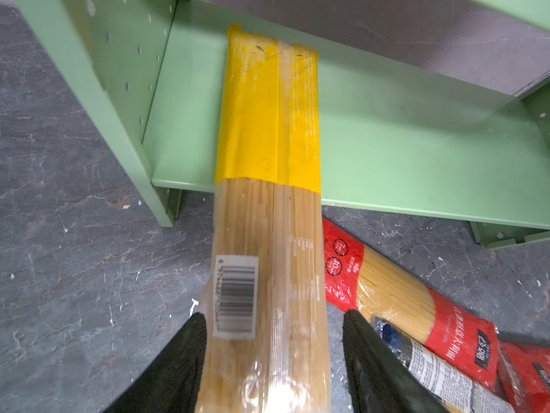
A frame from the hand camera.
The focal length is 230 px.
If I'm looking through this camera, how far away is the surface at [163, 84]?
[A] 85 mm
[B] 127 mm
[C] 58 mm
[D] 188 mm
D
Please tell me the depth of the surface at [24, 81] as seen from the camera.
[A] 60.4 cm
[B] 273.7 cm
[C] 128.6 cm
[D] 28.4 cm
D
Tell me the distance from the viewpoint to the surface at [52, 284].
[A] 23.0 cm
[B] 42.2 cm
A
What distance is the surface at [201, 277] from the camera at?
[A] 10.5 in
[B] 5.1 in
A
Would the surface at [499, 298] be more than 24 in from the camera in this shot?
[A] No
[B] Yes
A
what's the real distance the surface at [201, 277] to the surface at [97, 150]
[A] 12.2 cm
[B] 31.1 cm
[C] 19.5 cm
C
